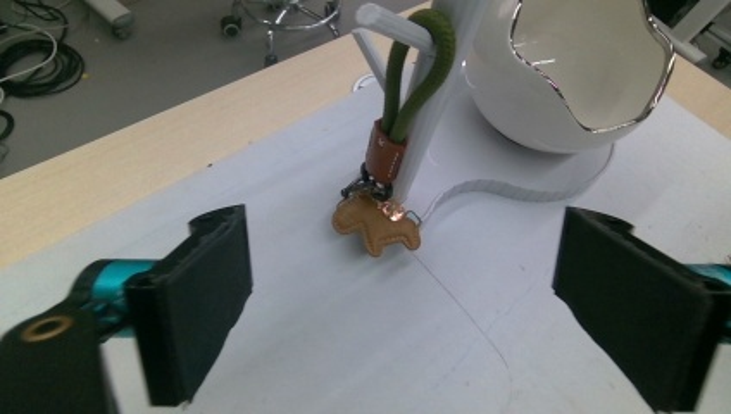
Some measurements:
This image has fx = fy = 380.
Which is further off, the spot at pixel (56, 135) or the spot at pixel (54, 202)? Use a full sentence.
Between the spot at pixel (56, 135) and the spot at pixel (54, 202), the more distant from the lens is the spot at pixel (56, 135).

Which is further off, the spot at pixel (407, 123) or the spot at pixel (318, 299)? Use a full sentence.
Between the spot at pixel (407, 123) and the spot at pixel (318, 299), the more distant from the lens is the spot at pixel (318, 299).

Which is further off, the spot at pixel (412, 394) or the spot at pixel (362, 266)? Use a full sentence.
Between the spot at pixel (412, 394) and the spot at pixel (362, 266), the more distant from the lens is the spot at pixel (362, 266).

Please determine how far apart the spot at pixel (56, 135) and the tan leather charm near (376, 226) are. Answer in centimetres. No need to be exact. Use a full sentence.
The spot at pixel (56, 135) and the tan leather charm near (376, 226) sit about 115 cm from each other.

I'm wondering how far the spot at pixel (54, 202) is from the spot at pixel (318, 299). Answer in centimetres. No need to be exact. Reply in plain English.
Straight-line distance, the spot at pixel (318, 299) to the spot at pixel (54, 202): 20 cm.

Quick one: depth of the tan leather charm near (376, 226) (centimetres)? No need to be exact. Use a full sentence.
The estimated depth of the tan leather charm near (376, 226) from the camera is 24 cm.

